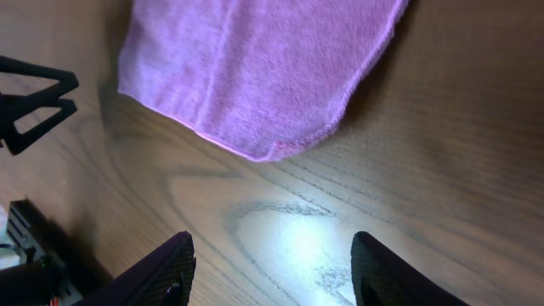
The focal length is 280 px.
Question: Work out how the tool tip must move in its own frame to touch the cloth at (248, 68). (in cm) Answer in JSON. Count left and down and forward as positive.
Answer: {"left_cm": 1.8, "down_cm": -3.9, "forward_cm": 16.2}

